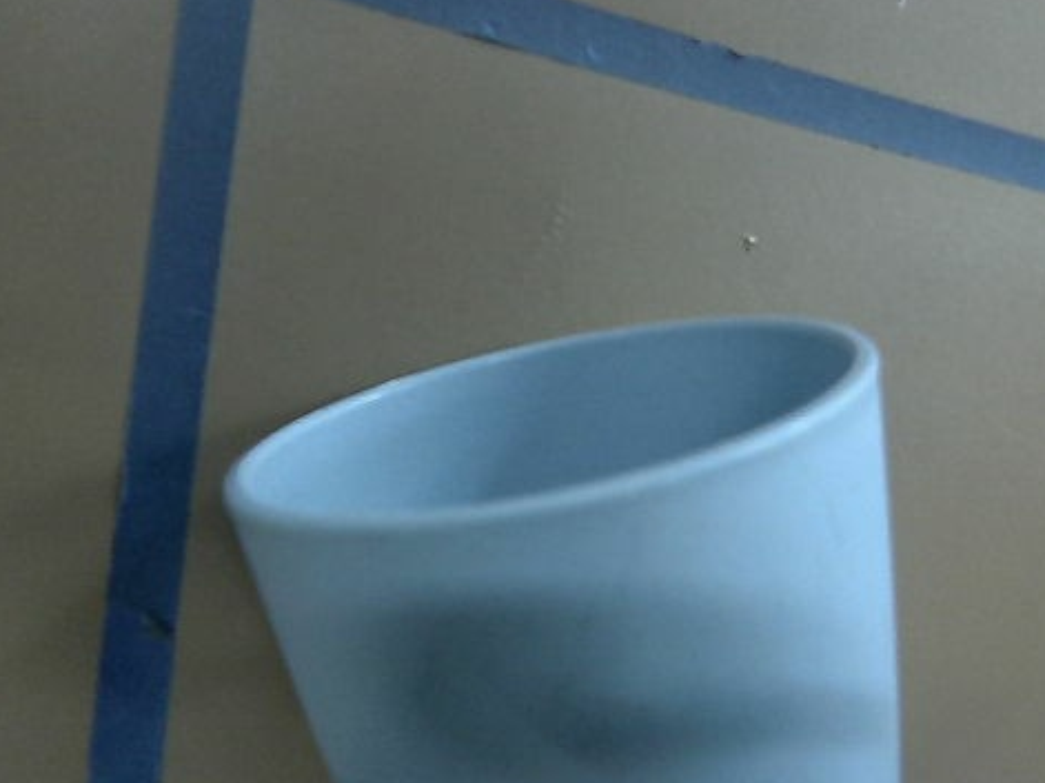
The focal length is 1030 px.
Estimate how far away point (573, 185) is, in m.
0.160
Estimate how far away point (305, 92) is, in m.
0.146
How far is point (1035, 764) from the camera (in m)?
0.200
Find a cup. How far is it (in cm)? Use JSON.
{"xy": [609, 666], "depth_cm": 13.1}
